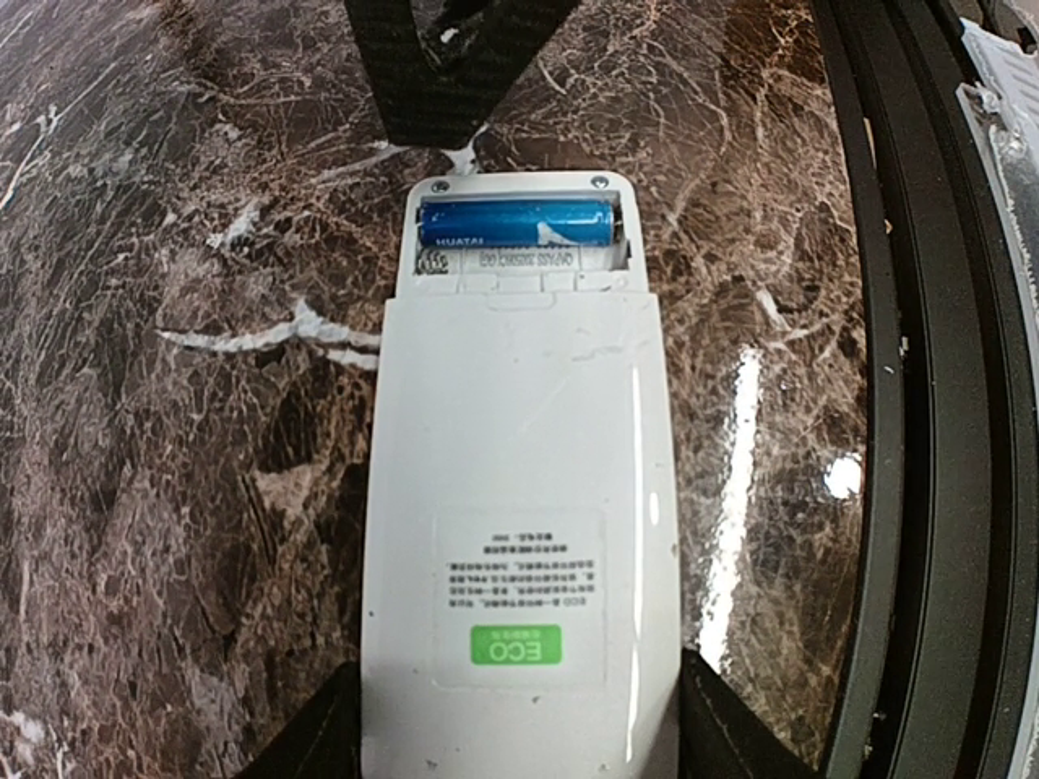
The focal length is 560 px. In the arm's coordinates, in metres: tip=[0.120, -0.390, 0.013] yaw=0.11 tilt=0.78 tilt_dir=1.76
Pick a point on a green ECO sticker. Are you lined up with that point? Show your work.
Green ECO sticker: at (504, 645)
Spot straight below the gripper: (519, 686)
Gap right in the image ~ -0.002 m
Gap up in the image ~ 0.009 m
Image right, in the arm's axes = (cos(yaw), sin(yaw)) = (cos(0.11), sin(0.11)) = (0.994, 0.110)
Image up, in the arm's axes = (-sin(yaw), cos(yaw)) = (-0.110, 0.994)
Move = gap right * image right + gap up * image up = -0.002 * (0.994, 0.110) + 0.009 * (-0.110, 0.994) = (-0.003, 0.009) m
Target = tip + move = (0.120, -0.390) + (-0.003, 0.009) = (0.117, -0.381) m
Length of the move = sqrt((-0.003)**2 + 0.009**2) = 0.009 m
Lined up (within 0.02 m)? 0.009 < 0.02, so yes
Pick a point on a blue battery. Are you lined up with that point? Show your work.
Blue battery: at (448, 223)
Spot straight below the gripper: (519, 686)
Gap right in the image ~ -0.014 m
Gap up in the image ~ 0.094 m
Image right, in the arm's axes = (cos(yaw), sin(yaw)) = (cos(0.11), sin(0.11)) = (0.994, 0.110)
Image up, in the arm's axes = (-sin(yaw), cos(yaw)) = (-0.110, 0.994)
Move = gap right * image right + gap up * image up = -0.014 * (0.994, 0.110) + 0.094 * (-0.110, 0.994) = (-0.024, 0.092) m
Target = tip + move = (0.120, -0.390) + (-0.024, 0.092) = (0.096, -0.298) m
Length of the move = sqrt((-0.024)**2 + 0.092**2) = 0.095 m
Lined up (within 0.02 m)? 0.095 >= 0.02, so no
